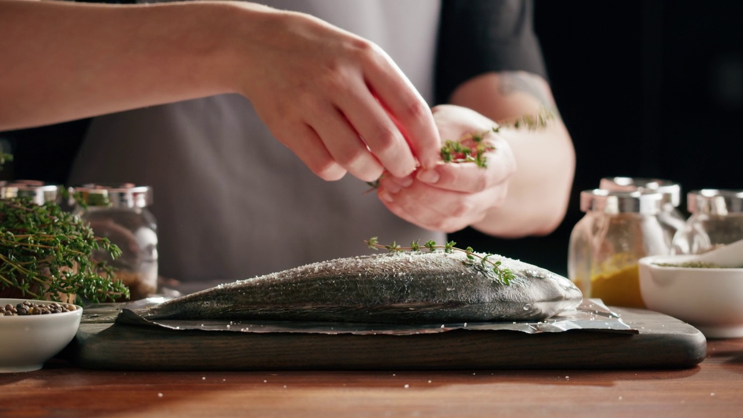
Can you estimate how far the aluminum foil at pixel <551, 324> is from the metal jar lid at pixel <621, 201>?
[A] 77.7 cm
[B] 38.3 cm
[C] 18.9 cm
[C] 18.9 cm
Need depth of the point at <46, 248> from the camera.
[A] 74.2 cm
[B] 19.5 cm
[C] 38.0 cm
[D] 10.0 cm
[A] 74.2 cm
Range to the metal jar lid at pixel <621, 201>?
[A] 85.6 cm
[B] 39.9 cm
[A] 85.6 cm
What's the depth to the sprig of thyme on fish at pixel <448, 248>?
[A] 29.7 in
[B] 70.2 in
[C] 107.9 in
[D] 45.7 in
[A] 29.7 in
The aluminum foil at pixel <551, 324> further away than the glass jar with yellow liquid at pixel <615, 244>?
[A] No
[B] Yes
[A] No
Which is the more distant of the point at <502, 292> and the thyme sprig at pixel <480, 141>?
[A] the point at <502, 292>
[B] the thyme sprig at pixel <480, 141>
[B] the thyme sprig at pixel <480, 141>
